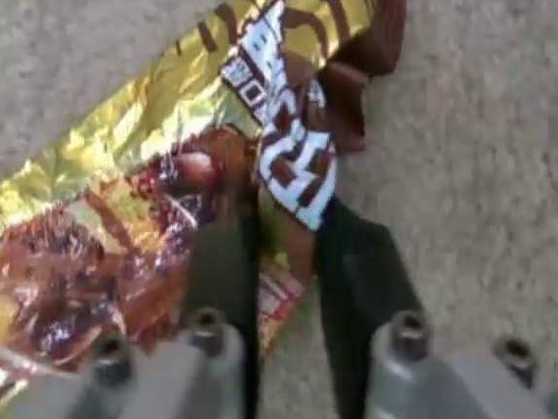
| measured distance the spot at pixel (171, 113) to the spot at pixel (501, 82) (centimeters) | 8 |
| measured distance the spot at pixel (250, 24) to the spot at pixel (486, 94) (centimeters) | 6 |
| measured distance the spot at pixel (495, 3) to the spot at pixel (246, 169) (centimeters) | 6 |
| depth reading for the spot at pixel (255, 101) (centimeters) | 12 |
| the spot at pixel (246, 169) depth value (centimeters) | 12 |
